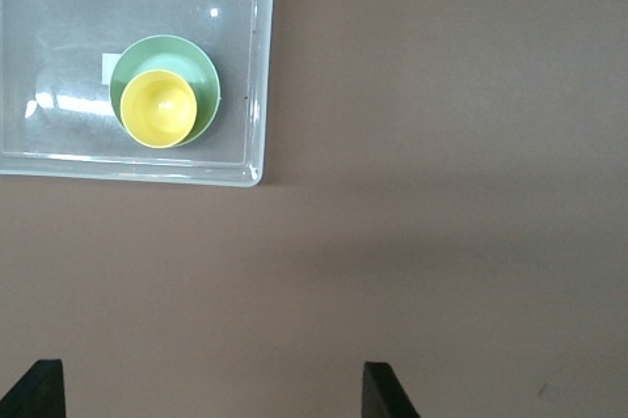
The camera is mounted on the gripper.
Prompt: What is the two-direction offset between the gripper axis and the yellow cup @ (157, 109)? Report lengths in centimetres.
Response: 8.2 left, 12.5 up

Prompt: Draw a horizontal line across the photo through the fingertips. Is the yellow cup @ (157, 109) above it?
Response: yes

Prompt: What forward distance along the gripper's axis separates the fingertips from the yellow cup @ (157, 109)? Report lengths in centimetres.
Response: 37.9

